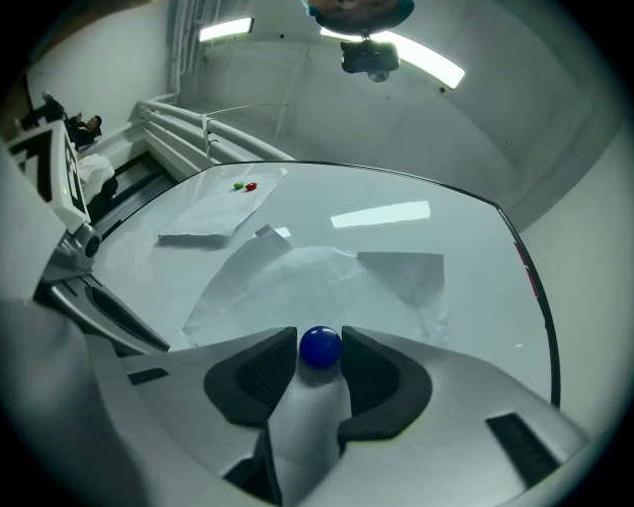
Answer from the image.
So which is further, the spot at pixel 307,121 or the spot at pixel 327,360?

the spot at pixel 307,121

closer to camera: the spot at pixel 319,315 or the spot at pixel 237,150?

the spot at pixel 319,315

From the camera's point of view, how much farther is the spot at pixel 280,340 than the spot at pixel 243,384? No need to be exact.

around 37 mm

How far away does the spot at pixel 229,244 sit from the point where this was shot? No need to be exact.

around 193 mm

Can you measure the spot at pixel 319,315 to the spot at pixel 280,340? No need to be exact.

around 43 mm

